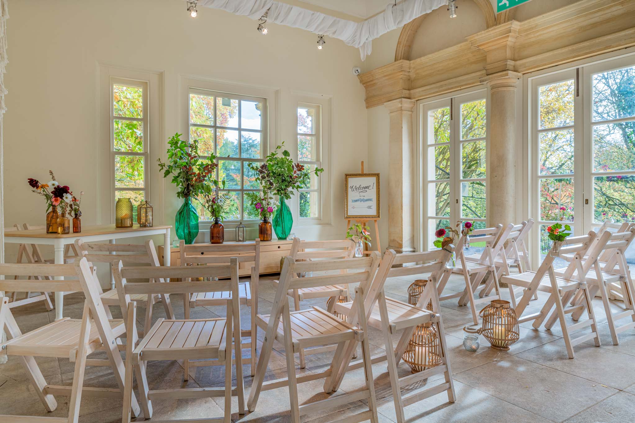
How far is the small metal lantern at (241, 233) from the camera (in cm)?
594.1
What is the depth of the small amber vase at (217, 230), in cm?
552.3
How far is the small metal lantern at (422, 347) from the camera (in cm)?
256.6
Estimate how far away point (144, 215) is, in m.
4.598
